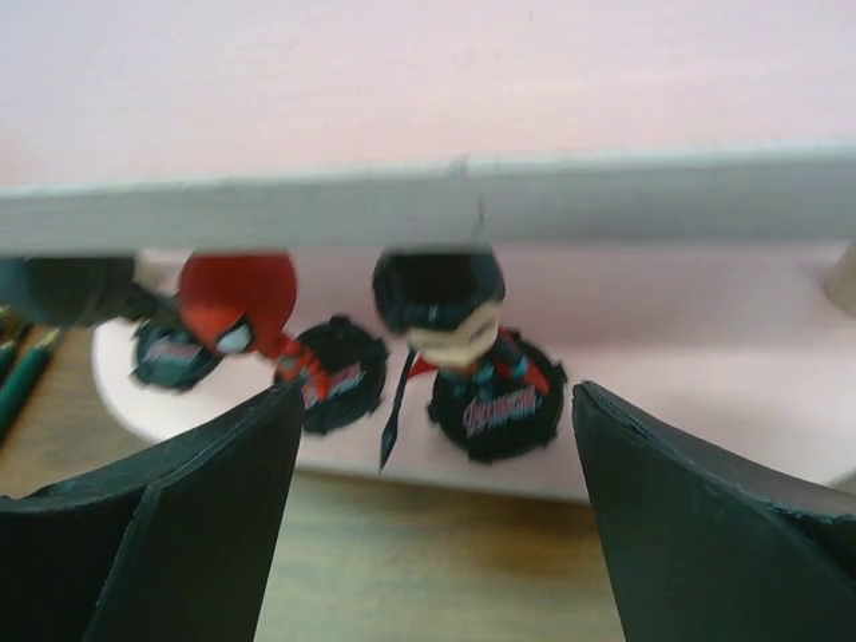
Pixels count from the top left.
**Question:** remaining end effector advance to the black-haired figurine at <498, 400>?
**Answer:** The black-haired figurine at <498, 400> lies ahead of the gripper tips, along the gripper axis, by 0.034 m.

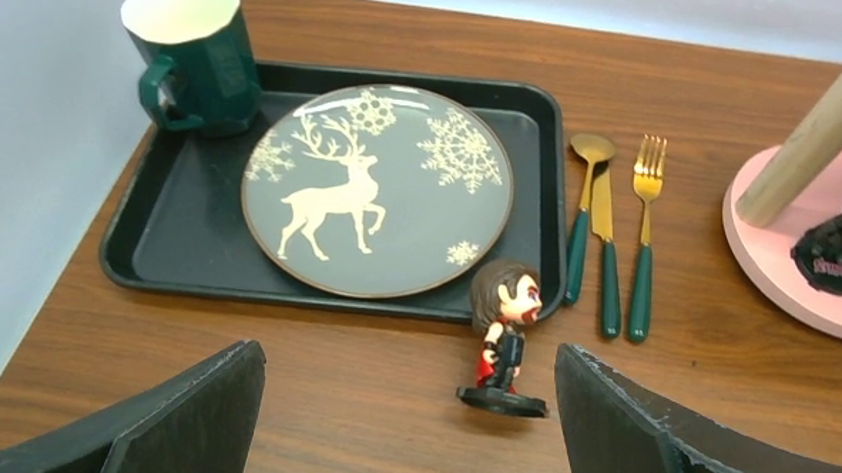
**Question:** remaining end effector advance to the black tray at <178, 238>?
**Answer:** The black tray at <178, 238> lies ahead of the gripper tips, along the gripper axis, by 0.225 m.

